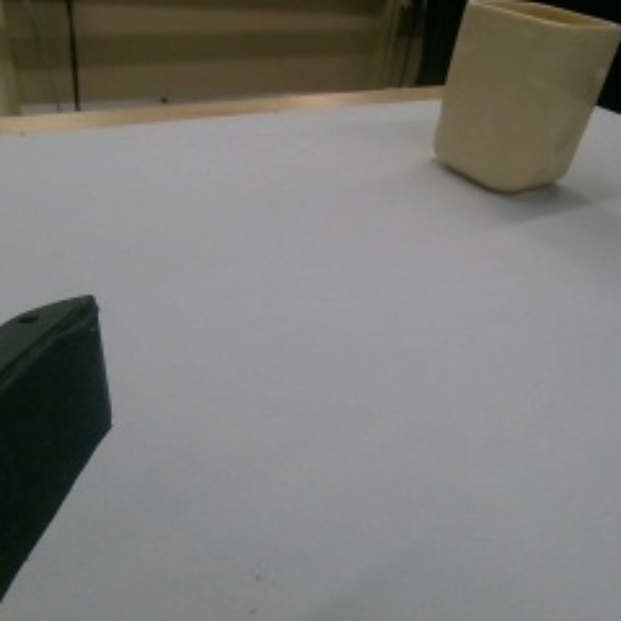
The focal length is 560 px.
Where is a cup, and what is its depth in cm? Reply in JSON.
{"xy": [534, 55], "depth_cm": 33.6}
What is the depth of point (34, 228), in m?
0.281
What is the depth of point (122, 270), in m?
0.261
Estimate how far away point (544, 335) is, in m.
0.260
